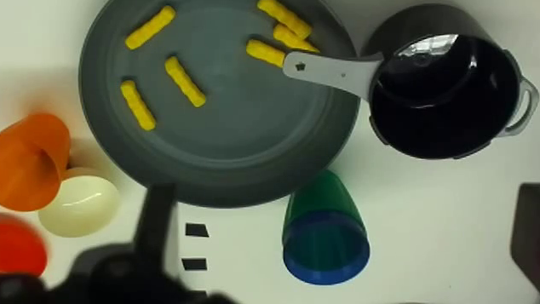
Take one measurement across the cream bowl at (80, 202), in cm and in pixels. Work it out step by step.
Actual size: about 7.5 cm
Edges: (57, 235), (106, 179)
Apparent size = sqrt((106 - 57)^2 + (235 - 179)^2) = 74 px
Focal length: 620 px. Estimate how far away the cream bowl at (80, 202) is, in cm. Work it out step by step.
Distance = focal length * actual size / apparent size = 620 * 7.5 / 74 = 62.8 cm
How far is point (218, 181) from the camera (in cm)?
62.0
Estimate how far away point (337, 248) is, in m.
0.574
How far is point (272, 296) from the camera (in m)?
0.722
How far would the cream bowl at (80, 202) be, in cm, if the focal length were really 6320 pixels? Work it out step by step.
Distance = focal length * actual size / apparent size = 6320 * 7.5 / 74 = 640.5 cm
